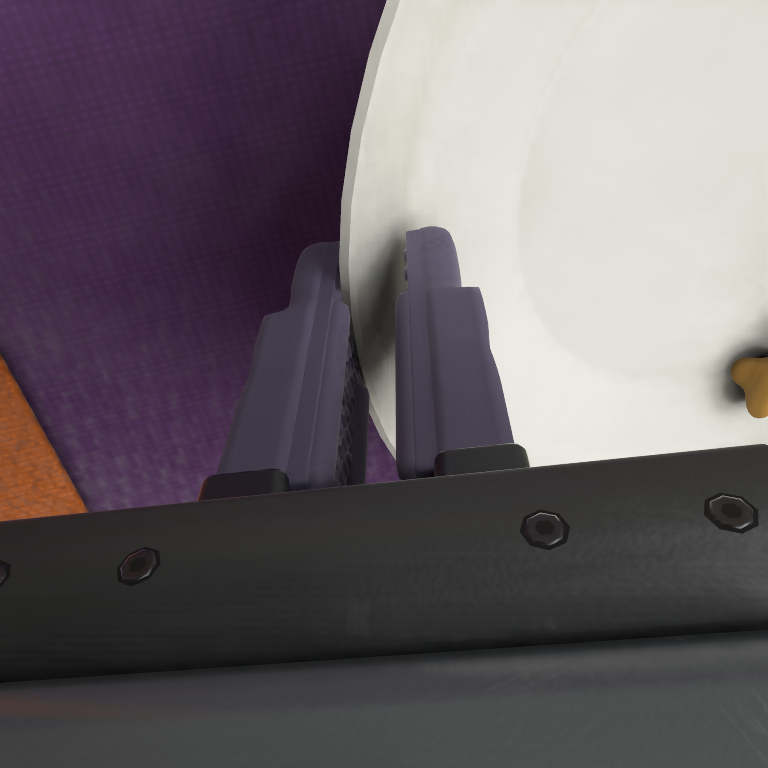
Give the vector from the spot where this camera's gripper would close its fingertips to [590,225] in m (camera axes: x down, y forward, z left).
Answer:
(-0.021, 0.024, -0.060)

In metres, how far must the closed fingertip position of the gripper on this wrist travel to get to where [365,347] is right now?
0.02

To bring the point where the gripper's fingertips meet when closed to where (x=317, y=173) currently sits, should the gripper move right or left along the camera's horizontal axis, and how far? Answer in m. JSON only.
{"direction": "left", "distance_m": 0.024}

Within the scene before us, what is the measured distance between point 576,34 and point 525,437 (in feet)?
0.40

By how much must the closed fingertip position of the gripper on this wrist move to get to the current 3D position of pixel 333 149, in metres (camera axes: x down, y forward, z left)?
(-0.060, 0.068, 0.018)

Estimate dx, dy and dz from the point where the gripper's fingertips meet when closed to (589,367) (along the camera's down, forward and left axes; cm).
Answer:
(1.9, 5.9, -7.1)

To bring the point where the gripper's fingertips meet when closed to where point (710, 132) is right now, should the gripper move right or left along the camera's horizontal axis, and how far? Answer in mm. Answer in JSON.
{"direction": "right", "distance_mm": 89}

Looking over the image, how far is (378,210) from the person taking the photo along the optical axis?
0.13m

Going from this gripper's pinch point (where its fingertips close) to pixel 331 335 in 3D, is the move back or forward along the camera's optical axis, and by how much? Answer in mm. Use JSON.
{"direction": "back", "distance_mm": 38}

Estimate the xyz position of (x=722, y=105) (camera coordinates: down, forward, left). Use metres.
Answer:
(-0.074, 0.162, -0.090)

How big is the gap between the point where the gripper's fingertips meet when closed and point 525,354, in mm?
66

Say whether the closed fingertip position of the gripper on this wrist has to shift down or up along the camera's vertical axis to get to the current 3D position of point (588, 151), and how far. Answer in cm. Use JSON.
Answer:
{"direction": "up", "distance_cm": 3.7}

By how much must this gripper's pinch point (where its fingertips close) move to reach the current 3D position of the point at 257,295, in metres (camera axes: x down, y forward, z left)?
(-0.011, 0.090, 0.050)

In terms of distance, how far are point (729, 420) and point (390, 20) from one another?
202mm

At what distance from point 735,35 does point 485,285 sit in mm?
86

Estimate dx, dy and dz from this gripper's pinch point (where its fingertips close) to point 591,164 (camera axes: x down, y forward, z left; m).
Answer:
(-0.035, 0.013, -0.056)

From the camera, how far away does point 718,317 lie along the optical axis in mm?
209

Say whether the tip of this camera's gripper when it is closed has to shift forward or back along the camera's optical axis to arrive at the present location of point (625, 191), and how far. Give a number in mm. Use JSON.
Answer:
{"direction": "forward", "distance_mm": 20}

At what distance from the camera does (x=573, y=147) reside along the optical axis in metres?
0.16

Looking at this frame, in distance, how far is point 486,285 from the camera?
0.18m
